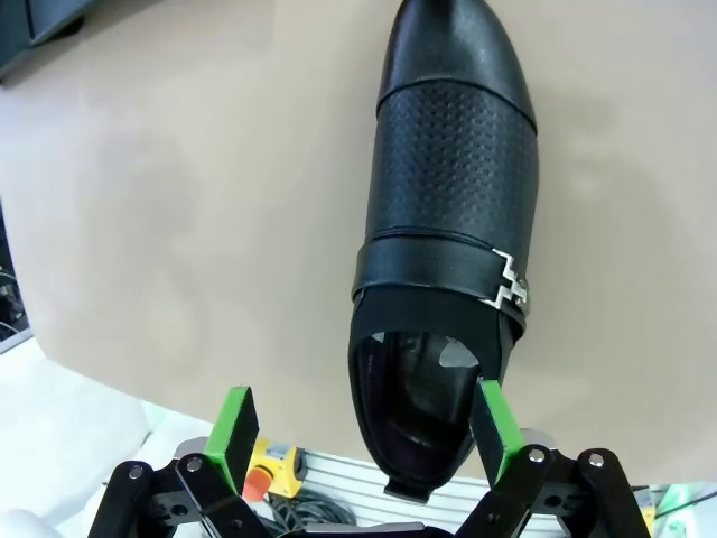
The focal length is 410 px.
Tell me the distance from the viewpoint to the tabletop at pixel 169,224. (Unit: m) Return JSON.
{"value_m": 0.306}

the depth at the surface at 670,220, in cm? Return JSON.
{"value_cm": 19.0}

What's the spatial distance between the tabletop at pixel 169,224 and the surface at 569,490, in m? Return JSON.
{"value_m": 0.320}

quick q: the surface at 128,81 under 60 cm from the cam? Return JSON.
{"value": true}

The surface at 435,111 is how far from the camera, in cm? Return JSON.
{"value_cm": 17.2}

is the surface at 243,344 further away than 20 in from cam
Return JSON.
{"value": false}

